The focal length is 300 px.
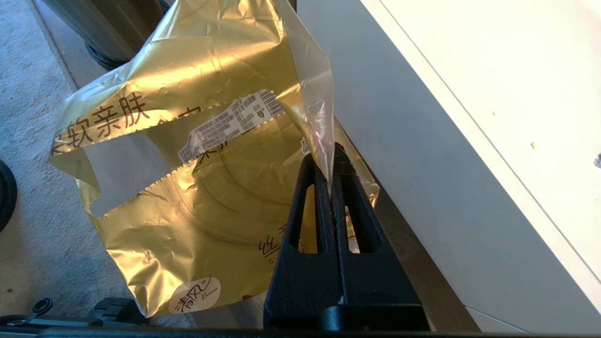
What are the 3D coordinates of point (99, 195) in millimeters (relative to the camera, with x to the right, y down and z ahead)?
(-94, 11, 140)

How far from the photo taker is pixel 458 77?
32.3 centimetres

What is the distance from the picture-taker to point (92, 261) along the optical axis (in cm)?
65.1

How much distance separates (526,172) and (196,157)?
315 millimetres

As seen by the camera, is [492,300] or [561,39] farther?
[492,300]

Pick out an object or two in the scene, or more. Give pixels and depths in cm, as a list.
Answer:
- wrapper (188, 155): 13.6 cm

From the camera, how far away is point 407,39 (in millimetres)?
335

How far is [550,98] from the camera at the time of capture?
32.5 centimetres

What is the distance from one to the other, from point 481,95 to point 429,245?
330 mm

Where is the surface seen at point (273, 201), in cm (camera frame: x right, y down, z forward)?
(-1.4, 1.5, 14.8)

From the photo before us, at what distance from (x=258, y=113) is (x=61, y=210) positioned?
0.76 m

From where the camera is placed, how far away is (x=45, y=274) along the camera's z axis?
64.4 cm

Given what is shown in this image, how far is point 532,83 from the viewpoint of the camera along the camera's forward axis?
32.9 centimetres

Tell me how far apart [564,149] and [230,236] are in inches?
13.65

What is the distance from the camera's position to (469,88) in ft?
1.05

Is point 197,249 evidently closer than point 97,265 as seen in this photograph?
Yes

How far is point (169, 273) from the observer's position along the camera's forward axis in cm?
14.5

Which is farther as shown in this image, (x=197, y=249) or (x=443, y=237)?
(x=443, y=237)
